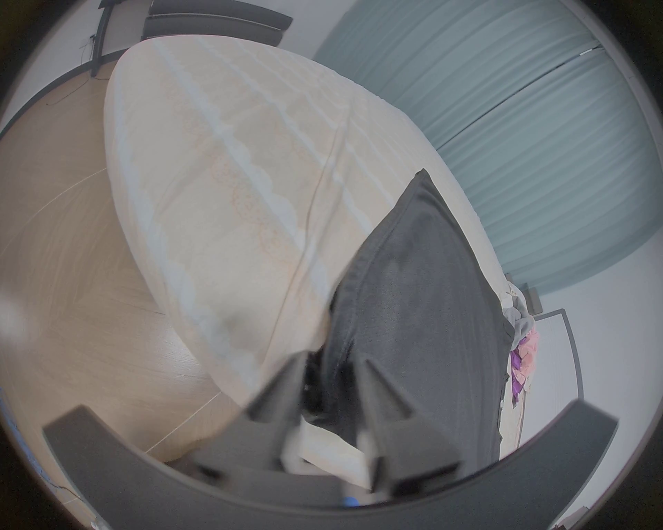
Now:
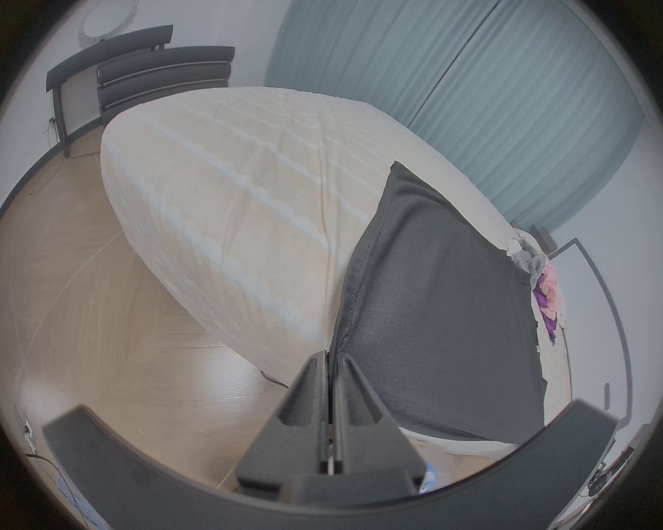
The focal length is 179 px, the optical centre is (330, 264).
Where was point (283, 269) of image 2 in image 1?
[224, 265]
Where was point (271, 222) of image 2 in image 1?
[234, 191]
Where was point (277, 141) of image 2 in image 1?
[292, 103]
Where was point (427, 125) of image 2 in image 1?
[456, 154]
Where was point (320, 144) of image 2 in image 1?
[341, 124]
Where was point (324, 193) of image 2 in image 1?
[325, 177]
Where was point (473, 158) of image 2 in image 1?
[489, 201]
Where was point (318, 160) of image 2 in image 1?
[332, 139]
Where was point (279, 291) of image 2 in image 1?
[208, 297]
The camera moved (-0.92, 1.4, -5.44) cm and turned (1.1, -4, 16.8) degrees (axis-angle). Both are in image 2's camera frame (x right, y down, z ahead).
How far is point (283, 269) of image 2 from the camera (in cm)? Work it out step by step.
In image 1: (224, 265)
Lens distortion: too large to triangulate
Depth ≈ 14.5 cm
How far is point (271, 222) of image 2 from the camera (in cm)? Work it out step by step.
In image 1: (234, 191)
Lens distortion: too large to triangulate
Depth ≈ 16.0 cm
